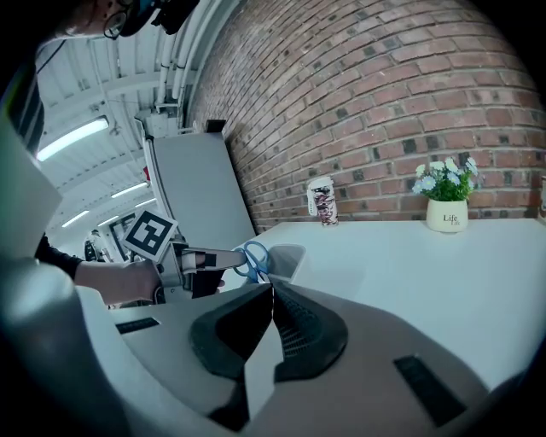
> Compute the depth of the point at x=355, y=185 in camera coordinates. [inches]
16.5in
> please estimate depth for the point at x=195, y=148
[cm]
69.6cm
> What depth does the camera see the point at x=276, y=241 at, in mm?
514mm
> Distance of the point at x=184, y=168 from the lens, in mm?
661mm
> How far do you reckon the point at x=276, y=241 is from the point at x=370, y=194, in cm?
39.5cm
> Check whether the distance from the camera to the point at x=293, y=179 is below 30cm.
No
